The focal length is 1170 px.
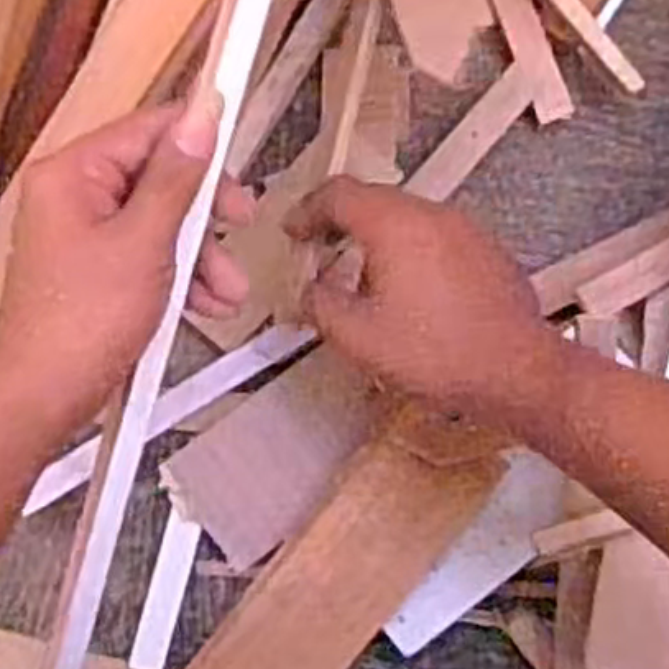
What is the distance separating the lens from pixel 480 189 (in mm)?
684

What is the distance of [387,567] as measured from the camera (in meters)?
0.655

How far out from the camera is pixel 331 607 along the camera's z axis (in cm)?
66.1

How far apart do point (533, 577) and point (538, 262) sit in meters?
0.177

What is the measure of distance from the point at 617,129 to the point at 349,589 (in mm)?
307

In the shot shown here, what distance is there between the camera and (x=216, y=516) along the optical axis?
672mm

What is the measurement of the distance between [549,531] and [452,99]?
0.821 feet

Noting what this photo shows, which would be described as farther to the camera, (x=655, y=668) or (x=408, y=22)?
(x=655, y=668)

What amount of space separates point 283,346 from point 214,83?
0.230 metres

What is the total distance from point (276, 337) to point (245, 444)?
0.213 ft

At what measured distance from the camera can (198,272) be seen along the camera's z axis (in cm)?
48.9

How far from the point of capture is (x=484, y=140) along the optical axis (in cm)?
67.9

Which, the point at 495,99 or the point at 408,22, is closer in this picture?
the point at 408,22

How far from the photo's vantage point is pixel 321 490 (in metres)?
0.664

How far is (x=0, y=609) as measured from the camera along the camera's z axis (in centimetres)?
69.4

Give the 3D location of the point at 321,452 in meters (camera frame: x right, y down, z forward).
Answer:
(-0.008, 0.067, 0.663)

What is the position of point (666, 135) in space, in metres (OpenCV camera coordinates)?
(0.191, -0.115, 0.695)

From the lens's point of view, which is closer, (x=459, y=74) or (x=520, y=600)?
(x=459, y=74)

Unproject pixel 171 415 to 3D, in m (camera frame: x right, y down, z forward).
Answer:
(-0.095, 0.047, 0.671)

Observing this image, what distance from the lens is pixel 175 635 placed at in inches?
26.43

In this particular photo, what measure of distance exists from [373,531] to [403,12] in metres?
0.280
